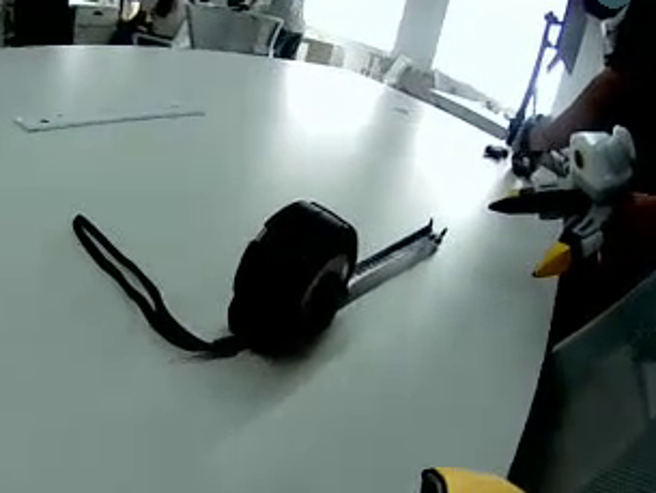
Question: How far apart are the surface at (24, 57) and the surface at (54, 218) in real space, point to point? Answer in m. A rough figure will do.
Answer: 0.74 m

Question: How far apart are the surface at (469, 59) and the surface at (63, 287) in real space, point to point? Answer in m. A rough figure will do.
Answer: 5.62 m

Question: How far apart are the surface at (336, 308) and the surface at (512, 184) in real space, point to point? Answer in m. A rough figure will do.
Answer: 0.98 m

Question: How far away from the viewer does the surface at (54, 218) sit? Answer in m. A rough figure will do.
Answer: 0.31 m

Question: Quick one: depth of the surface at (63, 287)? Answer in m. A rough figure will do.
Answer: 0.25 m

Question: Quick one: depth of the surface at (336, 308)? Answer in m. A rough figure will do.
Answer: 0.32 m

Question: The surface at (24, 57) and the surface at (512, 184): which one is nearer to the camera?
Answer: the surface at (24, 57)

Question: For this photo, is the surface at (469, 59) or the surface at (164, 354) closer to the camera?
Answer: the surface at (164, 354)

